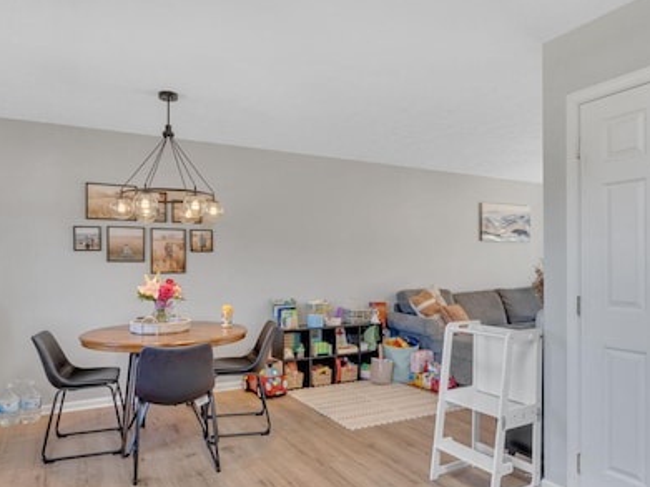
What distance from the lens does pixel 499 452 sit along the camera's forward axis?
2.34 m

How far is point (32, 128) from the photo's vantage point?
151 inches

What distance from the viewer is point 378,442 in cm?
322

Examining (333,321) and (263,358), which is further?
(333,321)

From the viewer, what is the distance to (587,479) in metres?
2.32

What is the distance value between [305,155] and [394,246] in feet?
4.94

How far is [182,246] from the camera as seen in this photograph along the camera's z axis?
14.3 ft

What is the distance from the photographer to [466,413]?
12.6 feet

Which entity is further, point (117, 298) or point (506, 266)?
point (506, 266)

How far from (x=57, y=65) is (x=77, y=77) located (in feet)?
0.58

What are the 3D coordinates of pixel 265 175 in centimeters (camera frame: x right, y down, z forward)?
(-60, -67, 481)

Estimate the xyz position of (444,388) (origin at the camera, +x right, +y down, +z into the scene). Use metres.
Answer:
(0.68, 0.83, 2.72)

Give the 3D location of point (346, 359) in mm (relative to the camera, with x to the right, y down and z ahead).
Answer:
(221, 1221, 4955)

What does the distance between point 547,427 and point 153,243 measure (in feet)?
11.0

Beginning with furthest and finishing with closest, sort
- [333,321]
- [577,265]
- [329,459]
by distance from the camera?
[333,321]
[329,459]
[577,265]

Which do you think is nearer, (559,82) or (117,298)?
(559,82)

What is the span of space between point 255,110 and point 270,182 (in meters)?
1.22

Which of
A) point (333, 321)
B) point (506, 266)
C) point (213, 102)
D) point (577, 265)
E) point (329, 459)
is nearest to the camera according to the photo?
point (577, 265)

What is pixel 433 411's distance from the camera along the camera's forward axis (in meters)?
3.92

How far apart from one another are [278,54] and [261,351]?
190 cm

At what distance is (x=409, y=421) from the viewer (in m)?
3.67

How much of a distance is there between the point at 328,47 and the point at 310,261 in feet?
8.77

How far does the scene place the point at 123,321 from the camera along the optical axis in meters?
4.10
